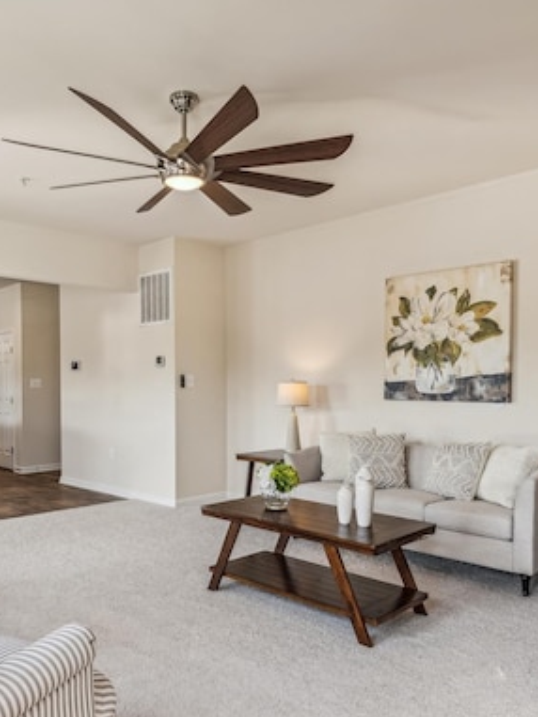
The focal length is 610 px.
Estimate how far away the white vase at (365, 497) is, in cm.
338.3
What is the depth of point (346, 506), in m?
3.439
